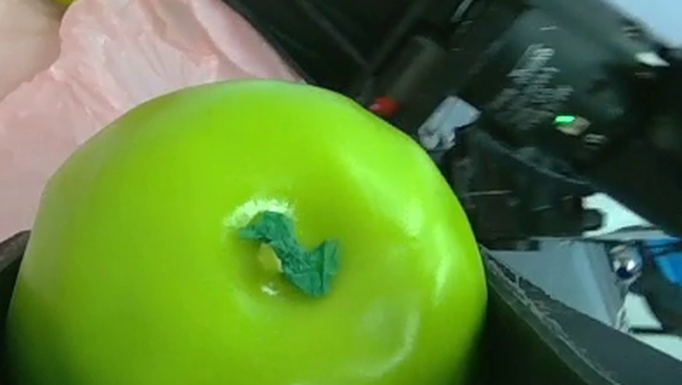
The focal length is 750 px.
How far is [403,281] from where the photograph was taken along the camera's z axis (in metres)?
0.101

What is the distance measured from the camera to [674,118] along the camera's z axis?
23.9 cm

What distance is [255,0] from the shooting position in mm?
281

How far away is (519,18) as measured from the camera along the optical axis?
24.3 centimetres

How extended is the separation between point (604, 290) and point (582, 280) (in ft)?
0.277

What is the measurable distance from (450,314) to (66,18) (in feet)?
0.867

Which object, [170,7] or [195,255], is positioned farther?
[170,7]

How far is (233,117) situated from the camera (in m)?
0.106

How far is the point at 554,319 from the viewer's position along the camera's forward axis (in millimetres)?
103

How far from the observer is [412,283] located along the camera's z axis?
10.2 centimetres

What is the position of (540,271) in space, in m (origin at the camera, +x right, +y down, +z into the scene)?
(0.202, 0.080, 0.792)

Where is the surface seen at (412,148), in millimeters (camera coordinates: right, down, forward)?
(11, -7, 116)

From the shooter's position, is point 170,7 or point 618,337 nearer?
point 618,337

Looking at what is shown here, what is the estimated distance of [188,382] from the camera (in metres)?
0.092

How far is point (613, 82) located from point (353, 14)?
0.297 ft

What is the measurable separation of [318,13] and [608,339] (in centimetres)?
20.0

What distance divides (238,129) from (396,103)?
0.165 meters

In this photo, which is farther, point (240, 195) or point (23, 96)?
point (23, 96)

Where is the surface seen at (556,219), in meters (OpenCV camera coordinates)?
(0.116, 0.014, 0.421)

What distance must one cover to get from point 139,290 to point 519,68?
186 mm

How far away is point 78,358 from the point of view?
0.095 meters
